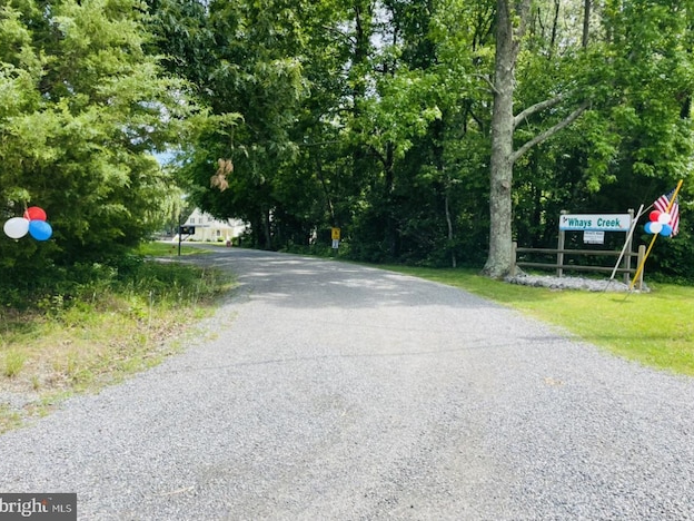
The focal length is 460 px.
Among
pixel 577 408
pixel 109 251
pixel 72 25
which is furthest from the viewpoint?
pixel 109 251

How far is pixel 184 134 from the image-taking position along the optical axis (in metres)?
7.87

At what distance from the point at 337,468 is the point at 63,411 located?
2502 mm

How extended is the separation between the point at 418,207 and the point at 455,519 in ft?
59.3

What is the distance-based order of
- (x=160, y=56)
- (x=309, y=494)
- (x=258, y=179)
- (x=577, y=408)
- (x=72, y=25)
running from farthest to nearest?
(x=258, y=179), (x=160, y=56), (x=72, y=25), (x=577, y=408), (x=309, y=494)

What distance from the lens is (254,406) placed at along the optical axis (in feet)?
13.3

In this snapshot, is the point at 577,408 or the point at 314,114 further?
the point at 314,114

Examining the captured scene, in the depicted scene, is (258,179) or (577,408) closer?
(577,408)

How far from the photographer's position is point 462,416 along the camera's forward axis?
12.7ft

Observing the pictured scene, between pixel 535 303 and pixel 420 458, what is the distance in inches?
287

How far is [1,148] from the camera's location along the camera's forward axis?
560cm

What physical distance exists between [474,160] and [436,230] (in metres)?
3.77

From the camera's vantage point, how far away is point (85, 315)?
6913 millimetres

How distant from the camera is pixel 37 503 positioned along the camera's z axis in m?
2.66

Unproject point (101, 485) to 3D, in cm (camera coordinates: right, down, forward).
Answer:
(-149, 137, 280)

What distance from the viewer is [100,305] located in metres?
7.55

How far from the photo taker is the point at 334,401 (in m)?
4.19

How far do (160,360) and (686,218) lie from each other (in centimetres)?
1656

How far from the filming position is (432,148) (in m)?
19.2

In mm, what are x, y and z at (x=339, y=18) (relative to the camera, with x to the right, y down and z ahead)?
(-293, -9922, 18938)

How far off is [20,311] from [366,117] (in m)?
10.5

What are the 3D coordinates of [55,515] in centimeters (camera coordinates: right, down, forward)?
(-161, 141, 255)

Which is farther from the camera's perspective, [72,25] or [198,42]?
[198,42]
